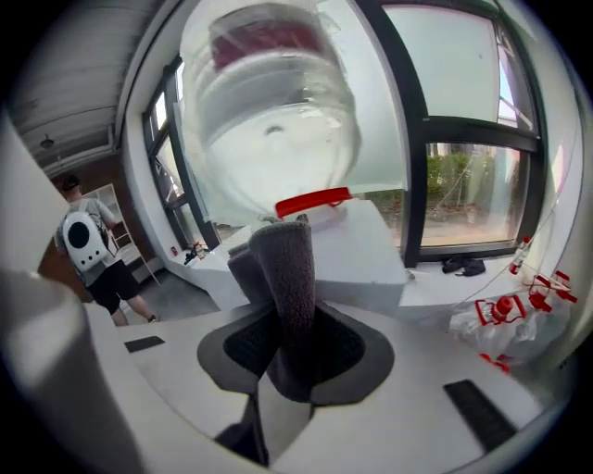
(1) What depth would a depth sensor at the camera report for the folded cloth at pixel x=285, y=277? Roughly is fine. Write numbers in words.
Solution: nine centimetres
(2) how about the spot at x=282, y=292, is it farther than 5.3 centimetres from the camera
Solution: yes
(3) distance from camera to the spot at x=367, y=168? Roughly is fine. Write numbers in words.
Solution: fifty-nine centimetres
